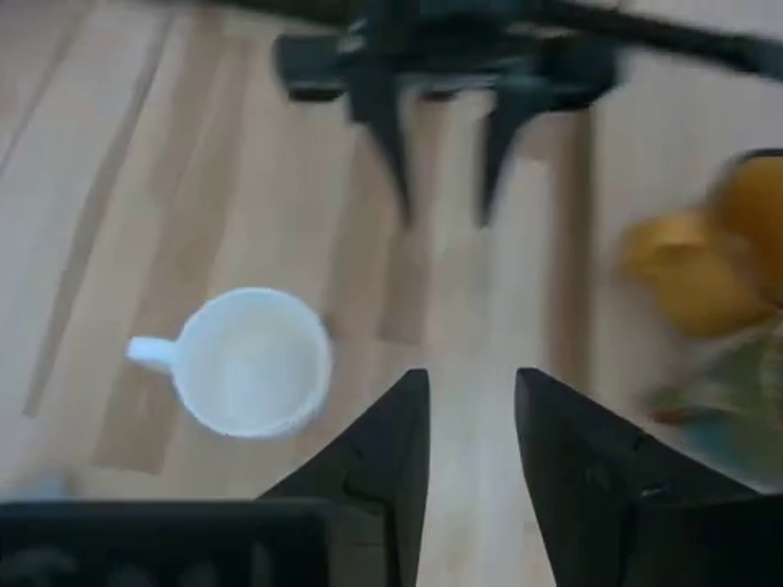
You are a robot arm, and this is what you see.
The white mug less wide than 2 inches? Answer yes or no.
Answer: No
